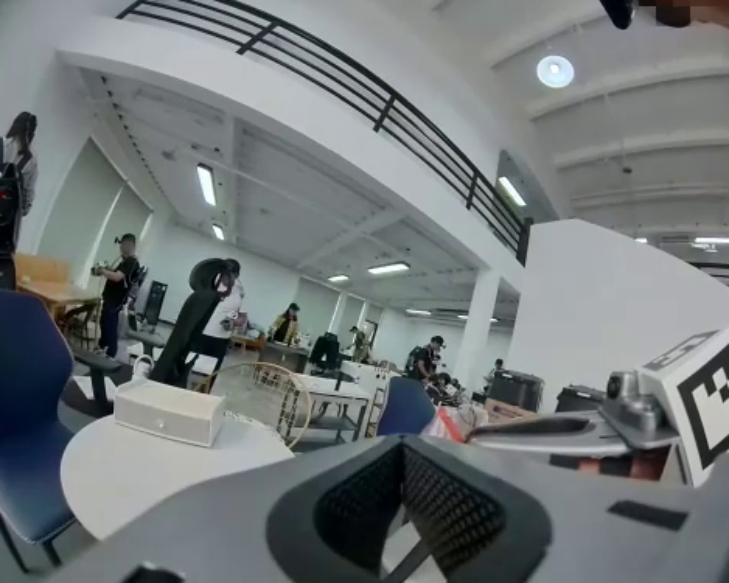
Which is closer: point (422, 453), point (358, 241)?
Answer: Point (422, 453).
Which is closer: point (353, 162), point (387, 305)?
Answer: Point (353, 162).
Which is closer: point (574, 299), point (401, 154)?
Answer: Point (401, 154).
How far is point (583, 364) from where the picture was taken (feet)?
Answer: 7.2 feet.
